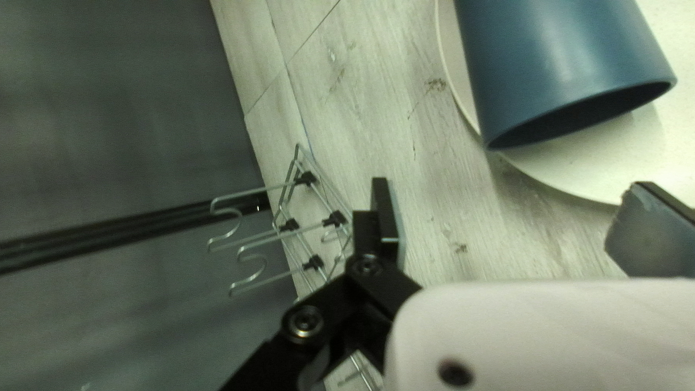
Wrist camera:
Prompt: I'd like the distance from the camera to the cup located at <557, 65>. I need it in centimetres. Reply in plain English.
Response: From the lens, the cup located at <557, 65> is about 17.3 cm away.

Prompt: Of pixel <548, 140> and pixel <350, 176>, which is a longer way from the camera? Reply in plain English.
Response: Between pixel <548, 140> and pixel <350, 176>, the greater distance from the camera belongs to pixel <350, 176>.

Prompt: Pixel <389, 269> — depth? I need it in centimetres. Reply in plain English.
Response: From where the picture was taken, pixel <389, 269> is about 10.4 cm away.

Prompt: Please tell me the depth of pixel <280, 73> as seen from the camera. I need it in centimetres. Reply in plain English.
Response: The distance from the camera to pixel <280, 73> comes out to 51.4 cm.

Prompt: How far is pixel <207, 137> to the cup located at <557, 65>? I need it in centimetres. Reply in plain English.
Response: Measured in 3D, the distance from pixel <207, 137> to the cup located at <557, 65> is 57.1 cm.

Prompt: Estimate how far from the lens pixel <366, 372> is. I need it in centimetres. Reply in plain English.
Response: The z-distance from the camera to pixel <366, 372> is 49.0 cm.

